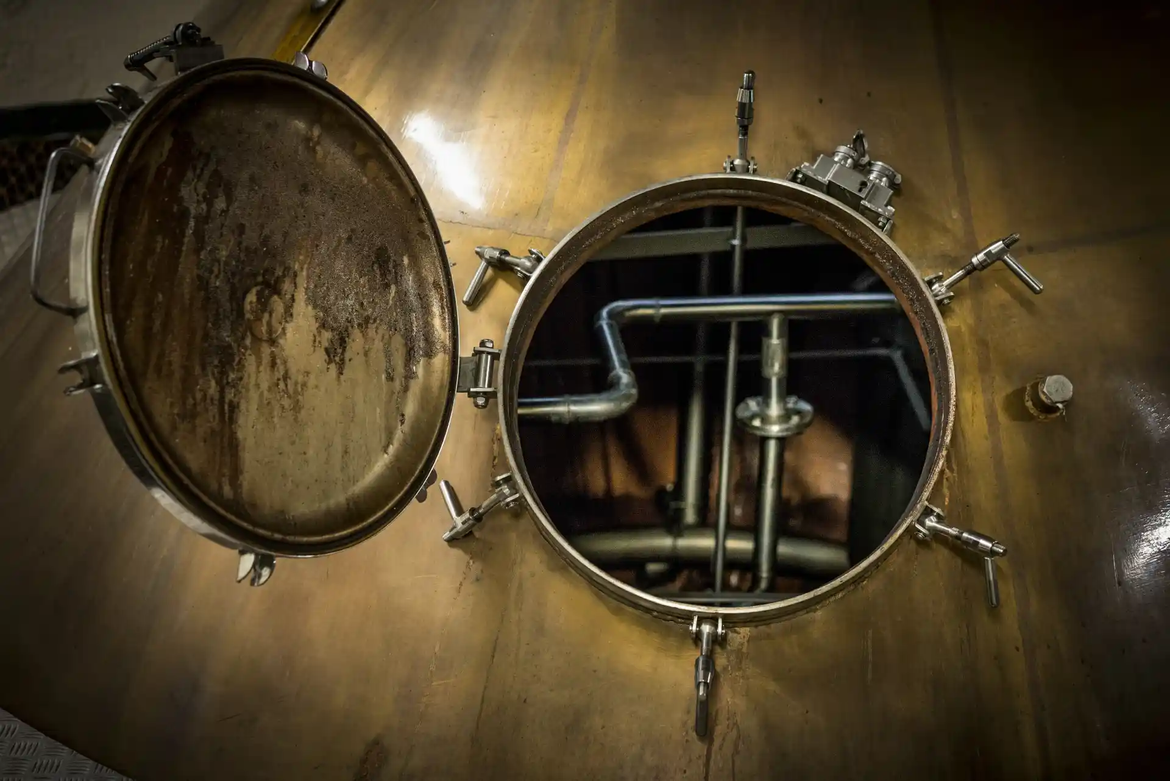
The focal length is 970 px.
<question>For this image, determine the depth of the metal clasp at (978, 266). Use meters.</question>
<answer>Approx. 1.14 metres</answer>
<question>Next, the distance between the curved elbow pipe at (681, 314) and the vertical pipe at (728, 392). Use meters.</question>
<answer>Approx. 0.21 metres</answer>
